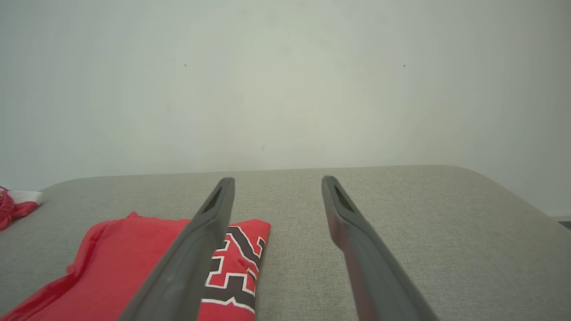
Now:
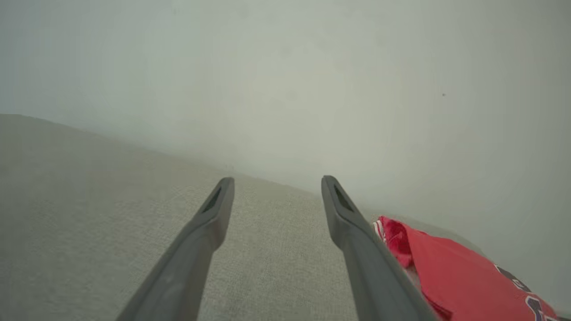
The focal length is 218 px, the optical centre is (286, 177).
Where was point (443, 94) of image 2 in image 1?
[404, 65]
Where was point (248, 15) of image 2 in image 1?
[243, 52]
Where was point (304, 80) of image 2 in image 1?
[297, 86]
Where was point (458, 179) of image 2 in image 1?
[440, 126]
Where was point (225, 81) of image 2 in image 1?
[237, 105]
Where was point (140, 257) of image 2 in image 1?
[234, 220]
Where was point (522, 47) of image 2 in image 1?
[451, 13]
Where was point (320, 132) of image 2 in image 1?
[321, 122]
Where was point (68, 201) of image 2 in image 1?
[167, 206]
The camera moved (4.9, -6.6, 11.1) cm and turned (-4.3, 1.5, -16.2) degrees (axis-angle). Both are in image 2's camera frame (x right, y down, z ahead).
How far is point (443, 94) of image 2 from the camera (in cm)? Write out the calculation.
Match in image 1: (404, 65)
Lens distortion: small
Corrected for the turn = (404, 65) rotated by (4.3, -1.5, 16.2) degrees = (430, 84)
Parallax in x = 430 − 443 = -13 px
Pixels from centre = 430 − 286 = 144 px
Depth = (focal length × move right − pixels from centre × move ahead) / parallax = (218 × 4.9 − 144 × 11.1) / (-13) = (1068.2 − 1598.4) / (-13) = -530.2 / (-13) = 40.8 cm
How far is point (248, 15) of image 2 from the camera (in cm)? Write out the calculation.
Match in image 1: (243, 52)
Lens distortion: small
Corrected for the turn = (243, 52) rotated by (4.3, -1.5, 16.2) degrees = (276, 21)
Parallax in x = 276 − 248 = 28 px
Pixels from centre = 276 − 286 = -10 px
Depth = (focal length × move right − pixels from centre × move ahead) / parallax = (218 × 4.9 − (-10) × 11.1) / 28 = (1068.2 − (-111)) / 28 = 1179.2 / 28 = 42.1 cm
